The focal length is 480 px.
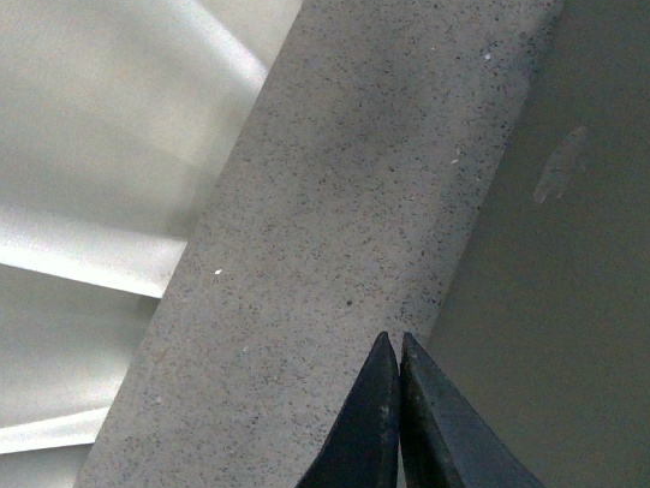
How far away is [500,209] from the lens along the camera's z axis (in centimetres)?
26.2

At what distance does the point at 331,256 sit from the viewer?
32.3 cm

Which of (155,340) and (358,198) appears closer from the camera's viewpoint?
(358,198)

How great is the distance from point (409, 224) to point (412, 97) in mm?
89

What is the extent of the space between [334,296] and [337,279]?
11 millimetres

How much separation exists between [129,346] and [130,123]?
0.589 feet

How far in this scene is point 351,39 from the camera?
0.362 m

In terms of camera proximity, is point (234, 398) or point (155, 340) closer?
point (234, 398)

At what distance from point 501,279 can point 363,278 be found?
3.44 inches

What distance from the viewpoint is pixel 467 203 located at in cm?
28.5

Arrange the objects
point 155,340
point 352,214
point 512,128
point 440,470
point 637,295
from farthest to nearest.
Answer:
1. point 155,340
2. point 352,214
3. point 512,128
4. point 637,295
5. point 440,470

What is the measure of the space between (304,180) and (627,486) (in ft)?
0.849

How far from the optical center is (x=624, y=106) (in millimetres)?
248

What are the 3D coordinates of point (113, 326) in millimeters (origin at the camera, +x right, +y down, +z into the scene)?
(-170, 67, 391)

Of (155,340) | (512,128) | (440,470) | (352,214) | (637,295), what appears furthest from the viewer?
(155,340)

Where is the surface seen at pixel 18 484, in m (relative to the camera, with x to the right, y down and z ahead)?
(-0.228, 0.179, 0.361)

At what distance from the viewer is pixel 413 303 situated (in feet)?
0.938

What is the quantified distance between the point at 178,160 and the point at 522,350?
0.299m

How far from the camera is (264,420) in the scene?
1.038 ft

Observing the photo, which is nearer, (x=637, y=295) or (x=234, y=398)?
(x=637, y=295)

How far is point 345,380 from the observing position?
0.968 ft

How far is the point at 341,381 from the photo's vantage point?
0.296m

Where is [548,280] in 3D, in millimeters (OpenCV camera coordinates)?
(117, 19, 245)
